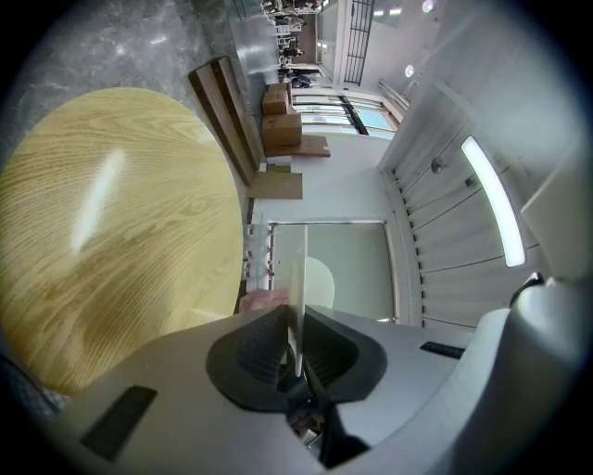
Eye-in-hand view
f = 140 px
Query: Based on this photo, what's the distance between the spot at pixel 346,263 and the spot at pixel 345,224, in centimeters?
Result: My estimate is 70.6 cm.
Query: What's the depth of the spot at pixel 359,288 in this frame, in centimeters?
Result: About 206.6 cm from the camera.
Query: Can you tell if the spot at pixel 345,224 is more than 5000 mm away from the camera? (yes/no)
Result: no
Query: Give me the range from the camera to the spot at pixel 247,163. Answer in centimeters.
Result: Roughly 208.6 cm from the viewpoint.
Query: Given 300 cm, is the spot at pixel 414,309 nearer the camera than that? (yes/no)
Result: yes
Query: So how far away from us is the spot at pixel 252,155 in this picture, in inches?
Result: The spot at pixel 252,155 sits about 79.8 in away.
